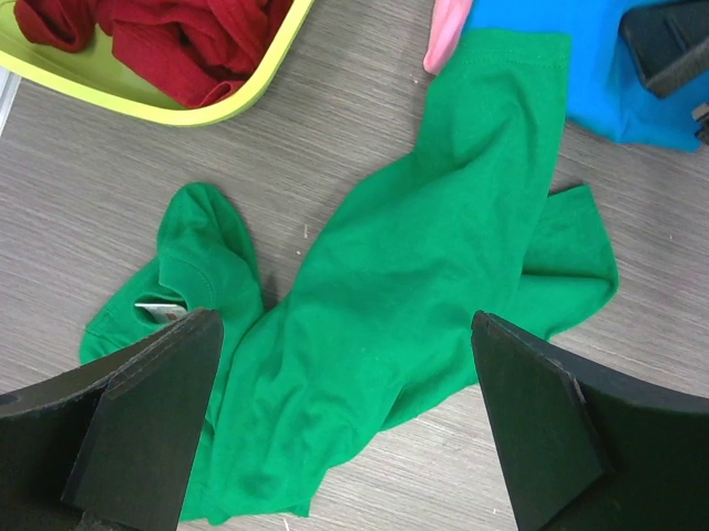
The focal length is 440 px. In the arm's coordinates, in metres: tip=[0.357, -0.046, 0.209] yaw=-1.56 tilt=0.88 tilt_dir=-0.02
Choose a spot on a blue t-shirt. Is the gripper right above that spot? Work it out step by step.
Blue t-shirt: pixel (609, 102)
Spot straight below the gripper: (339, 294)
Error right in the image ≈ 0.183 m
Error up in the image ≈ 0.132 m
Image right, in the arm's axes = (cos(yaw), sin(yaw)) = (cos(-1.56), sin(-1.56)) = (0.011, -1.000)
Image up, in the arm's axes = (-sin(yaw), cos(yaw)) = (1.000, 0.011)
Move = error right × image right + error up × image up = 0.183 × (0.011, -1.000) + 0.132 × (1.000, 0.011) = (0.134, -0.182) m
Target = tip + move = (0.357, -0.046) + (0.134, -0.182) = (0.491, -0.228) m
Distance to move = √(0.134² + (-0.182)²) = 0.226 m
Lined up (within 0.02 m)? 0.226 ≥ 0.02, so no
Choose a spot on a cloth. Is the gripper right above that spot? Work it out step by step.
Cloth: pixel (454, 232)
Spot straight below the gripper: (339, 294)
Error right in the image ≈ 0.078 m
Error up in the image ≈ 0.042 m
Image right, in the arm's axes = (cos(yaw), sin(yaw)) = (cos(-1.56), sin(-1.56)) = (0.011, -1.000)
Image up, in the arm's axes = (-sin(yaw), cos(yaw)) = (1.000, 0.011)
Move = error right × image right + error up × image up = 0.078 × (0.011, -1.000) + 0.042 × (1.000, 0.011) = (0.043, -0.078) m
Target = tip + move = (0.357, -0.046) + (0.043, -0.078) = (0.400, -0.124) m
Distance to move = √(0.043² + (-0.078)²) = 0.089 m
Lined up (within 0.02 m)? 0.089 ≥ 0.02, so no
